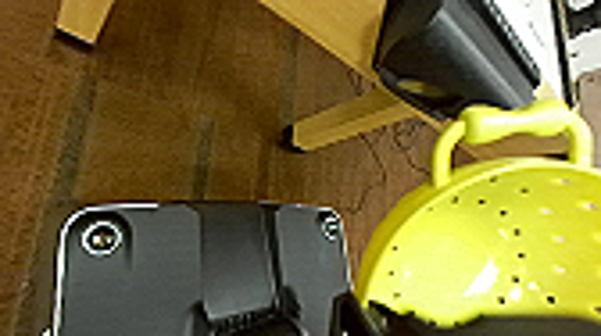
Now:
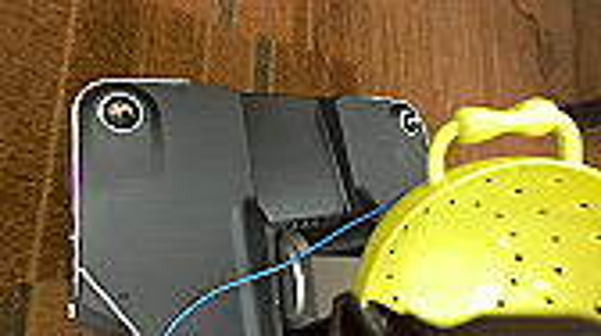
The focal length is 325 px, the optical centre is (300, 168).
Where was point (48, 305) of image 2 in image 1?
out of view
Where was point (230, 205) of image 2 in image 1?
[181, 310]
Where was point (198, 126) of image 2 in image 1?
[162, 244]
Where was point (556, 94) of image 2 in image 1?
hidden
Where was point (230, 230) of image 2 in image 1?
[179, 333]
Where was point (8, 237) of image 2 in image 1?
out of view
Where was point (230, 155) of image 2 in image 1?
[185, 267]
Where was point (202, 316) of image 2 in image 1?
out of view
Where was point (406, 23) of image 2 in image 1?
hidden
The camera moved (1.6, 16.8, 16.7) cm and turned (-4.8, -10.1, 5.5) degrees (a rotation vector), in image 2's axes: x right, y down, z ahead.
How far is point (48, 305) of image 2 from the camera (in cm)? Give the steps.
Same point in image 1: out of view, so can't triangulate
Depth ~ 58.0 cm
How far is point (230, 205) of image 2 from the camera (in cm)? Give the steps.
Same point in image 1: (181, 310)
Lens distortion: small
Corrected for the turn = (181, 310) rotated by (4.8, 10.1, -5.5) degrees = (257, 281)
Shift in y = 281 - 205 = 76 px
Pixels from centre = 281 - 168 = 113 px
Depth = (focal length * move down - pixels from centre * move ahead) / shift = (325 * 16.8 - 113 * 16.7) / 76 = (5460 - 1887.1) / 76 = 3572.9 / 76 = 47.0 cm
